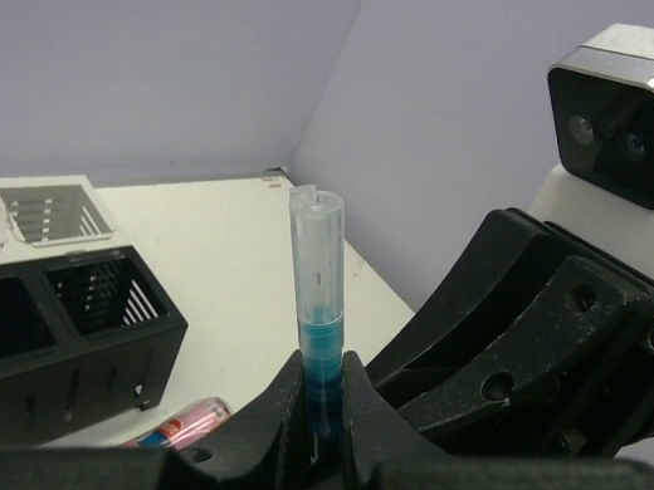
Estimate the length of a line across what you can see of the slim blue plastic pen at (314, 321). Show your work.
Real span ≈ 1.0 cm
Edge pixels: (298, 323), (342, 320)
Apparent span = sqrt((342 - 298)^2 + (323 - 320)^2) = 44 px
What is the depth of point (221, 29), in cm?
69.0
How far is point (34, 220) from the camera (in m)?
0.488
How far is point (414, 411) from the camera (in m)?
0.141
